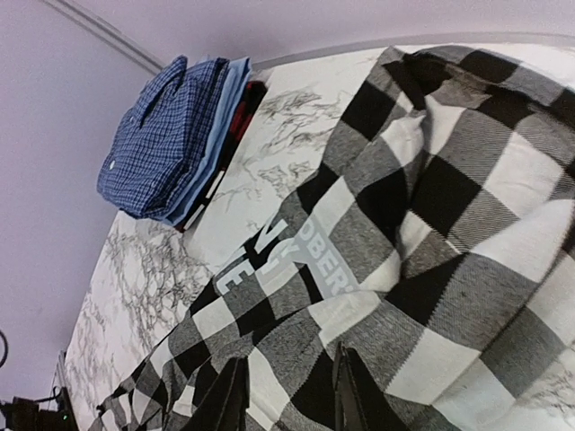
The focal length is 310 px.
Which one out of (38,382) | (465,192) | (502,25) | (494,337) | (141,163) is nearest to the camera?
(494,337)

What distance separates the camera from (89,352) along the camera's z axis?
0.453 meters

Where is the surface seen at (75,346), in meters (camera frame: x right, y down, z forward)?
(-0.431, 0.281, 0.514)

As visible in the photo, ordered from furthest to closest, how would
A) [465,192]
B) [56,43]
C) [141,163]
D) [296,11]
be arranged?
1. [56,43]
2. [141,163]
3. [296,11]
4. [465,192]

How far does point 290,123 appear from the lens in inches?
12.51

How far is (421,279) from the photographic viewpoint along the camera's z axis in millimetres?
132

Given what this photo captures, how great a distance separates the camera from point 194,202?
0.346 metres

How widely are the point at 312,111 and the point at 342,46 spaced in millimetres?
103

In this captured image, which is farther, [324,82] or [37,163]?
[37,163]

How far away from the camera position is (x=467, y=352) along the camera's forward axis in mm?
111

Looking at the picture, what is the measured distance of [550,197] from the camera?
12.4 cm

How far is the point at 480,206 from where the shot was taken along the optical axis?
6.07 inches

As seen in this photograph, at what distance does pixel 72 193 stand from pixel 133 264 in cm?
27.6

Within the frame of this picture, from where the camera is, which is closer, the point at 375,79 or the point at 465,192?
the point at 465,192

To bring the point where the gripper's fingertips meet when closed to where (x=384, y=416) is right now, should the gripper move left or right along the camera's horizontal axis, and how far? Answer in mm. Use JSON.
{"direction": "right", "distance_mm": 23}

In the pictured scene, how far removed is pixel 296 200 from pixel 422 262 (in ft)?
0.350

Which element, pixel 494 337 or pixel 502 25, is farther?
pixel 502 25

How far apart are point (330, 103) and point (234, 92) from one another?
131 millimetres

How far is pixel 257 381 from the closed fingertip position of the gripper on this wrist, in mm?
87

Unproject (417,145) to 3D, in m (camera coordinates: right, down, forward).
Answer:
(0.085, -0.042, 0.175)

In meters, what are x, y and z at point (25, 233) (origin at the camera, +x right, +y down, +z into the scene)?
(-0.534, 0.041, 0.497)

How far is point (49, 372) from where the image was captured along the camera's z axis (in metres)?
0.566

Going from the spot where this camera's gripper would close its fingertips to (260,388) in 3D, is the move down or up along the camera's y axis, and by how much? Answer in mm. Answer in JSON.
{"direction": "down", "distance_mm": 51}

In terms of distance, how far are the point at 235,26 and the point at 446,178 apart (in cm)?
36.4

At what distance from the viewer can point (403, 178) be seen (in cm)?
17.5

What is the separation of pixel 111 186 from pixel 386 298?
367 millimetres

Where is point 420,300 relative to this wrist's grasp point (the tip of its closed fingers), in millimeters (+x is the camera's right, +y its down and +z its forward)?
(61, -13, 31)
